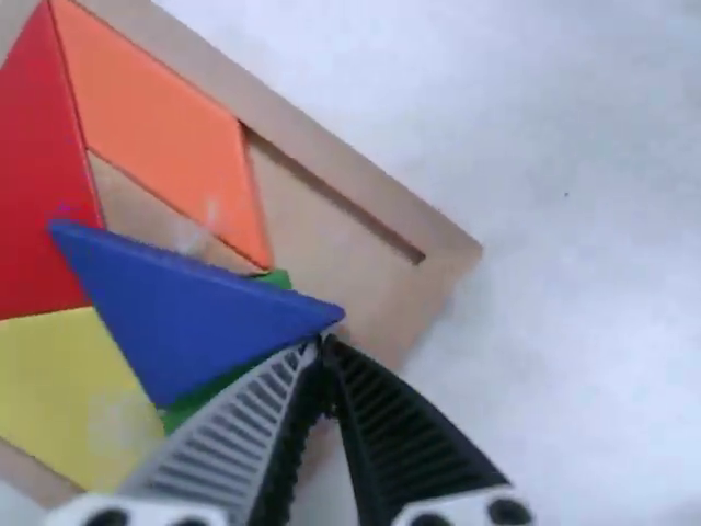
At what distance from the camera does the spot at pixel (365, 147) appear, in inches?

approximately 4.3in

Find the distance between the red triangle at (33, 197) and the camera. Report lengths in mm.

approximately 109mm

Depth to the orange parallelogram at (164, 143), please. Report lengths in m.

approximately 0.106m

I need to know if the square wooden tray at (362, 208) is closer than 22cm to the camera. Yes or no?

yes

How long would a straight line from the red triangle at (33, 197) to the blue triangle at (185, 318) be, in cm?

approximately 4.2cm

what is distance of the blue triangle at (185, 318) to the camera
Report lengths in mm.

approximately 109mm

